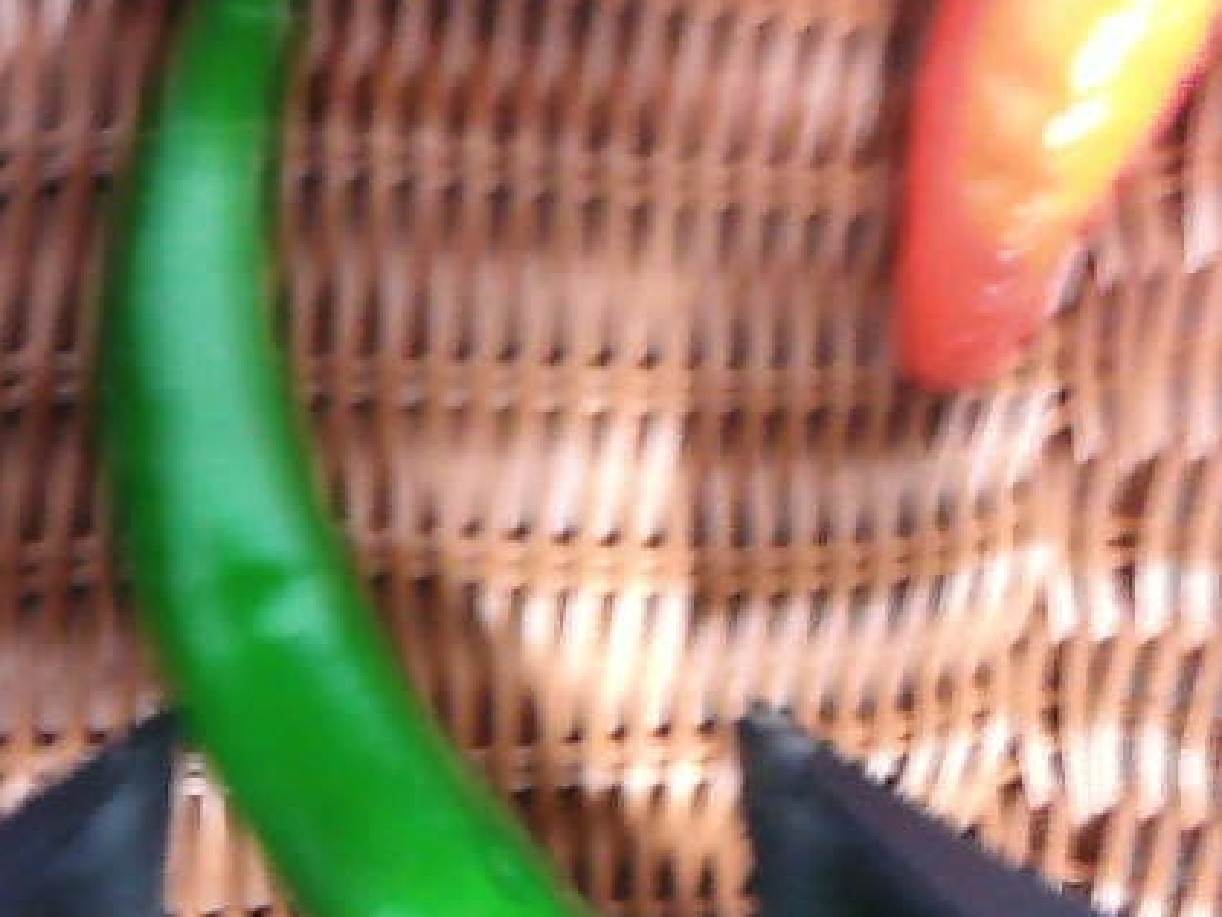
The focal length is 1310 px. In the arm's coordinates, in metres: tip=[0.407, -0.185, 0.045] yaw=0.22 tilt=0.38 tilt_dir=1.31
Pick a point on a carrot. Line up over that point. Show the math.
Carrot: at (1078, 47)
Going straight down, the gripper lands at: (459, 750)
Offset right in the image: about 0.062 m
Offset up in the image: about 0.069 m
Image right, in the arm's axes = (cos(yaw), sin(yaw)) = (cos(0.22), sin(0.22)) = (0.976, 0.218)
Image up, in the arm's axes = (-sin(yaw), cos(yaw)) = (-0.218, 0.976)
Move = offset right * image right + offset up * image up = 0.062 * (0.976, 0.218) + 0.069 * (-0.218, 0.976) = (0.045, 0.081) m
New position = tip + move = (0.407, -0.185) + (0.045, 0.081) = (0.452, -0.104) m
Distance to move = sqrt(0.045^2 + 0.081^2) = 0.093 m
Lined up to begin with (within 0.02 m)? 0.093 >= 0.02, so no
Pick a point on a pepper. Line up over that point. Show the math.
Pepper: at (271, 660)
Going straight down, the gripper lands at: (459, 750)
Offset right in the image: about -0.018 m
Offset up in the image: about 0.010 m
Image right, in the arm's axes = (cos(yaw), sin(yaw)) = (cos(0.22), sin(0.22)) = (0.976, 0.218)
Image up, in the arm's axes = (-sin(yaw), cos(yaw)) = (-0.218, 0.976)
Move = offset right * image right + offset up * image up = -0.018 * (0.976, 0.218) + 0.010 * (-0.218, 0.976) = (-0.020, 0.006) m
New position = tip + move = (0.407, -0.185) + (-0.020, 0.006) = (0.387, -0.179) m
Distance to move = sqrt((-0.020)^2 + 0.006^2) = 0.021 m
Lined up to begin with (within 0.02 m)? 0.021 >= 0.02, so no
